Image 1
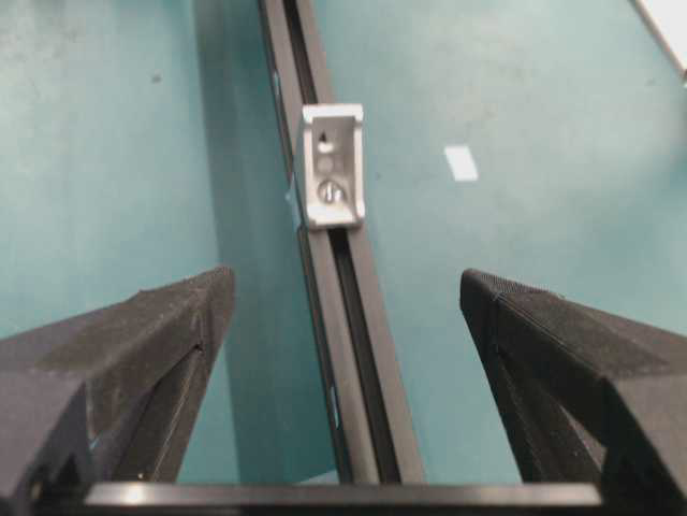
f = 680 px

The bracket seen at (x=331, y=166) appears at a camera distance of 22.1 cm.
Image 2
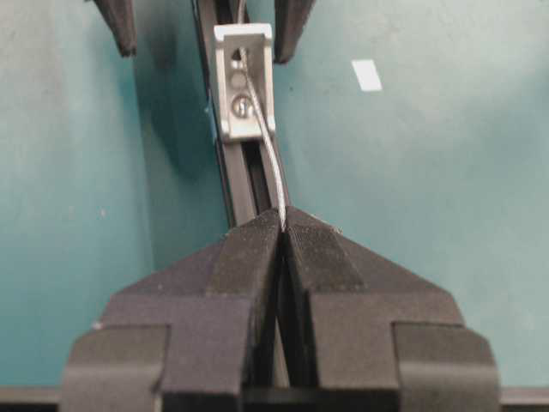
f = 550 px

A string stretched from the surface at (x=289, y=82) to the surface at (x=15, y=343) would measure 18.3 cm.
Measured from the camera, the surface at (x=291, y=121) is 23.8 cm away.
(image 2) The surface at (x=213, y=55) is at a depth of 18.0 cm.
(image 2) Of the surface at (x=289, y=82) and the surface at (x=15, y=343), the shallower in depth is the surface at (x=15, y=343).
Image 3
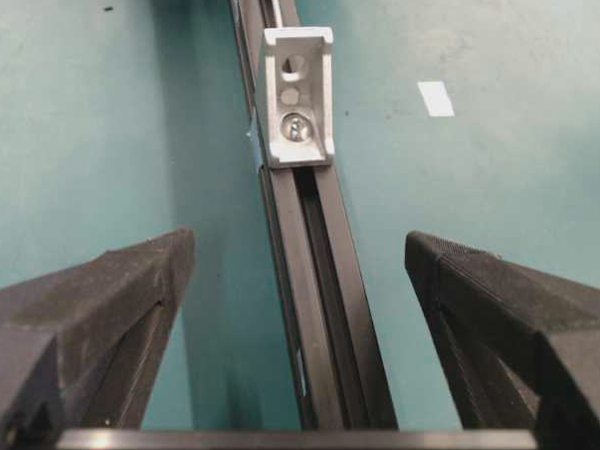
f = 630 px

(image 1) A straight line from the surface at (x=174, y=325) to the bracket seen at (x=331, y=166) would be 10.6 cm long.
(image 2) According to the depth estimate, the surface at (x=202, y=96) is 23.6 cm from the camera.
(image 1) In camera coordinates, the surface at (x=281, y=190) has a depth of 26.6 cm.
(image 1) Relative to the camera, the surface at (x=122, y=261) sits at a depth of 24.0 cm.
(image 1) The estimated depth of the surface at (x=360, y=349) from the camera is 19.6 cm.
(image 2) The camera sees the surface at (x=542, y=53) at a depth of 27.6 cm.
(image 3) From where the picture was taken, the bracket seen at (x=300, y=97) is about 18.4 cm away.
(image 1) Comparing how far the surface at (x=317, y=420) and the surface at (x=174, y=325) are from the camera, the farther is the surface at (x=317, y=420).
